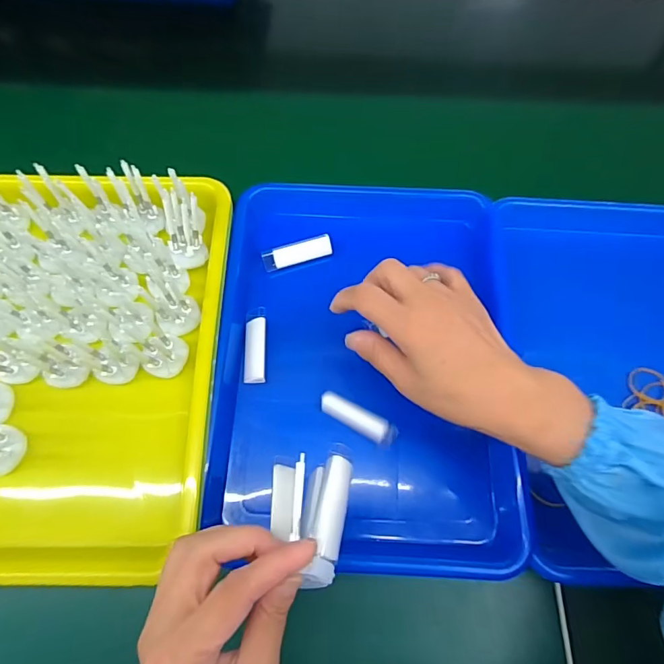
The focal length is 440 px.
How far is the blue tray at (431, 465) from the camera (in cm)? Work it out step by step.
Edges: (364, 187), (364, 573)
Physical span ≈ 34.0 cm
Span in pixels = 573 - 187 = 386 px
Distance = focal length × physical span / span in pixels = 440 × 34.0 / 386 = 38.8 cm
